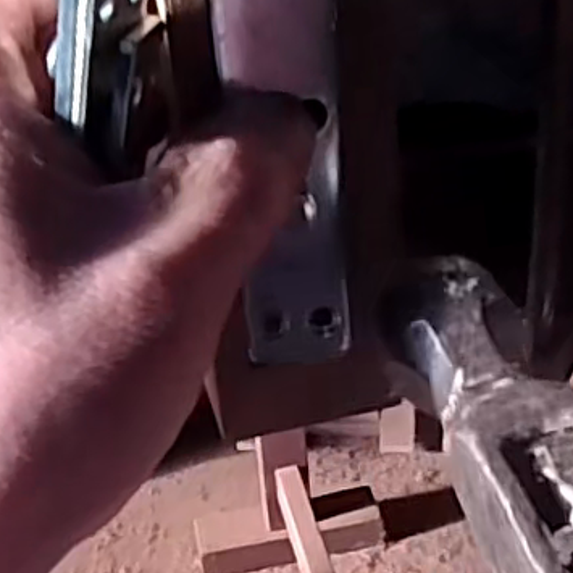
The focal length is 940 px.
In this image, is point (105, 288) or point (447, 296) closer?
point (105, 288)

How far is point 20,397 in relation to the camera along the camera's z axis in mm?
153

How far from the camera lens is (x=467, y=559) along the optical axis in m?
1.240

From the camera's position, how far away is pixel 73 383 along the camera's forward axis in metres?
0.156

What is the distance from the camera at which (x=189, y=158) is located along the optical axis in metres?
0.177

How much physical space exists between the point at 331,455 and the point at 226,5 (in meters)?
1.291

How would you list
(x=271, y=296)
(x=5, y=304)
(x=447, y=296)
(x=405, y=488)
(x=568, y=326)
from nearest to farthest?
1. (x=5, y=304)
2. (x=447, y=296)
3. (x=271, y=296)
4. (x=568, y=326)
5. (x=405, y=488)

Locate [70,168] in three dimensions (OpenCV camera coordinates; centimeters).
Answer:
(-3.9, -2.1, 16.9)

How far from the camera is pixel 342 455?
4.688 ft

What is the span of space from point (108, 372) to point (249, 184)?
45mm

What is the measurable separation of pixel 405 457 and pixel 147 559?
1.307 feet

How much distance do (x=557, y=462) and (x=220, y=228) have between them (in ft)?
0.234

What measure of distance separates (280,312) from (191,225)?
6.1cm

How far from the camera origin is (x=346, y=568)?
1.253 metres

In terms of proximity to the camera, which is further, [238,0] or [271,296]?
[271,296]

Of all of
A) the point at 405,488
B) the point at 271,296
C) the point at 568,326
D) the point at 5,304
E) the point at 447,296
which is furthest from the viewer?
the point at 405,488

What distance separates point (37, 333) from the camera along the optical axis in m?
0.156

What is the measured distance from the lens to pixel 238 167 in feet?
0.584

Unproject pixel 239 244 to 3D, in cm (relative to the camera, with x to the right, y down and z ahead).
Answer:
(-0.9, -0.8, 17.6)

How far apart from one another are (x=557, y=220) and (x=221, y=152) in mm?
257

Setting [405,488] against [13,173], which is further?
[405,488]

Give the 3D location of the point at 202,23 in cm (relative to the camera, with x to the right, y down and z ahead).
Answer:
(-1.7, -5.4, 19.2)

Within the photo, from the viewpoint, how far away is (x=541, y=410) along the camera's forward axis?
6.20 inches
